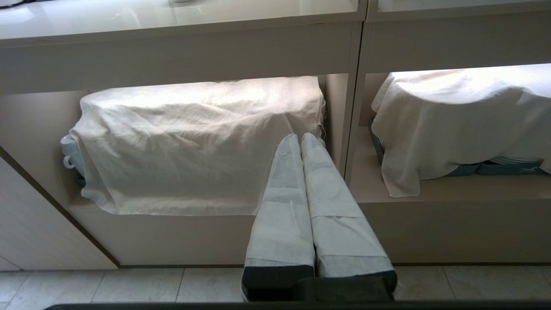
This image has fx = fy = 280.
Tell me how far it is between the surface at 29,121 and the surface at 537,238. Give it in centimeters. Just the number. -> 152
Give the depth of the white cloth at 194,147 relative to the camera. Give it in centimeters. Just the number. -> 78
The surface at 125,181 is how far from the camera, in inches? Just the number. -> 33
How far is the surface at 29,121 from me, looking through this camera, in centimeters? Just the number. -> 73
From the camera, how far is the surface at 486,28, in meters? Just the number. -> 0.44
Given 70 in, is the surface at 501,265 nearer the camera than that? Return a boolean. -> True
